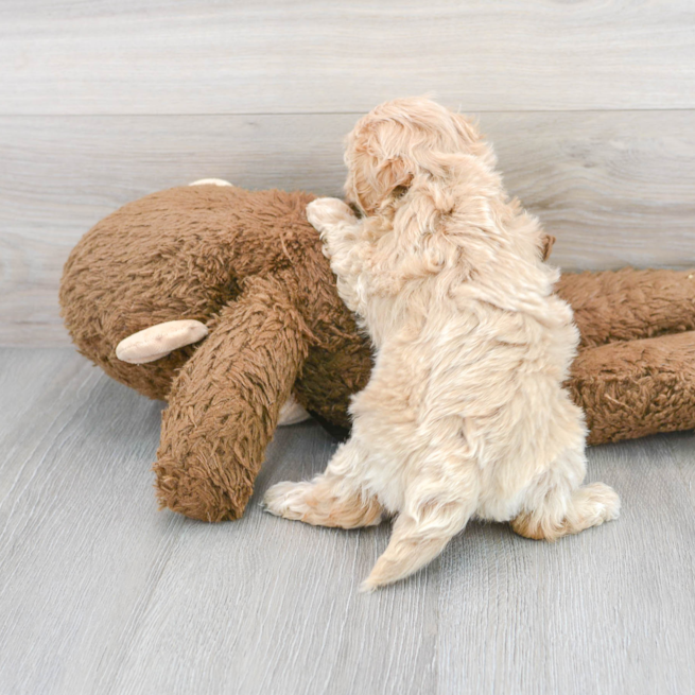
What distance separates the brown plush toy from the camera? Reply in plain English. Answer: The brown plush toy sits about 72.9cm away.
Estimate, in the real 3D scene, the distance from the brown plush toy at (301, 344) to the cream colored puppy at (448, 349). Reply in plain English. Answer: roughly 12.6cm
